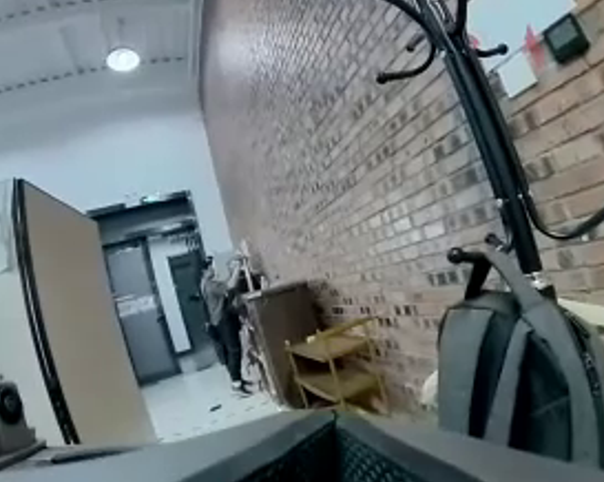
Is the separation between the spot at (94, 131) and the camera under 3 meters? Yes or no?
no

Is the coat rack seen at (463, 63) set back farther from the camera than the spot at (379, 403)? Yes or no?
no

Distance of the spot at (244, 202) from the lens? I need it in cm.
411.8 centimeters

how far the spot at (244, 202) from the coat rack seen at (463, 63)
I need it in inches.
150.2 inches

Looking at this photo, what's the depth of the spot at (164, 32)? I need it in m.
5.124 meters

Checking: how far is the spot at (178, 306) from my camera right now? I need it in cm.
552.9 centimeters

